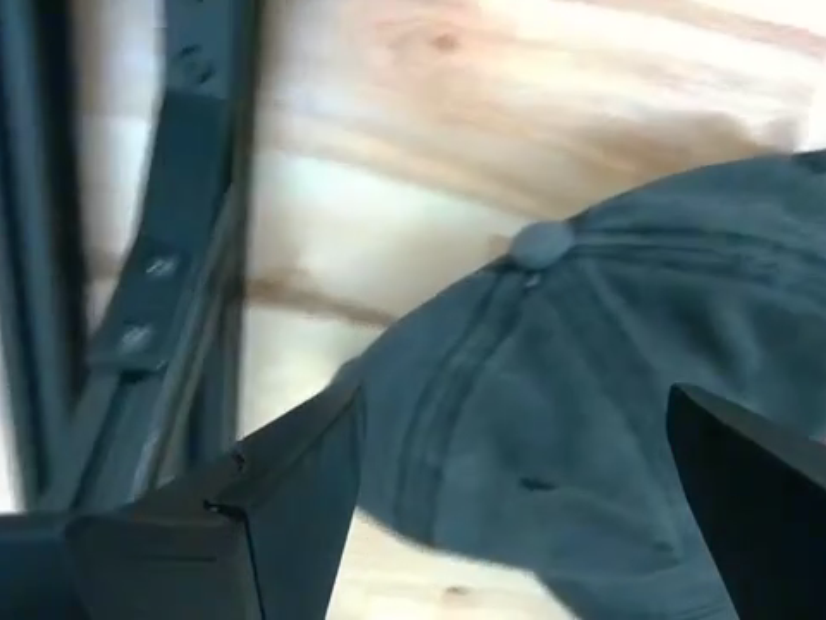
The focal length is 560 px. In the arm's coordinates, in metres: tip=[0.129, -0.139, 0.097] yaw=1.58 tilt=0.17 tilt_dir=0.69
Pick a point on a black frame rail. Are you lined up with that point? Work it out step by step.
Black frame rail: pixel (135, 293)
Spot straight below the gripper: (478, 227)
Error right in the picture ≈ -0.097 m
Error up in the picture ≈ 0.005 m, after correcting for the viewing angle (in raw pixels, the point is below the landing spot)
Picture right, in the arm's axes = (cos(yaw), sin(yaw)) = (cos(1.58), sin(1.58)) = (-0.009, 1.000)
Picture up, in the arm's axes = (-sin(yaw), cos(yaw)) = (-1.000, -0.009)
Move = error right × picture right + error up × picture up = -0.097 × (-0.009, 1.000) + 0.005 × (-1.000, -0.009) = (-0.004, -0.097) m
New position = tip + move = (0.129, -0.139) + (-0.004, -0.097) = (0.125, -0.236) m
Length of the move = √((-0.004)² + (-0.097)²) = 0.097 m
Lined up (within 0.02 m)? 0.097 ≥ 0.02, so no
